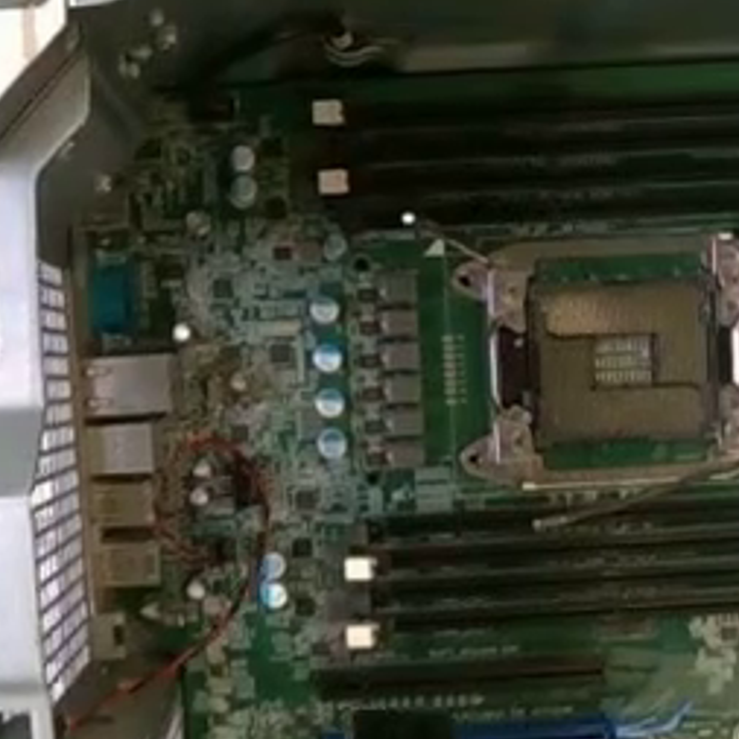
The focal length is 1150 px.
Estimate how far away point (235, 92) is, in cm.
35.1
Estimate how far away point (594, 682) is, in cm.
35.7
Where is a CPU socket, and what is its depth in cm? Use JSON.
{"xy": [617, 360], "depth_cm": 35.4}
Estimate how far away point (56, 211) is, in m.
0.27
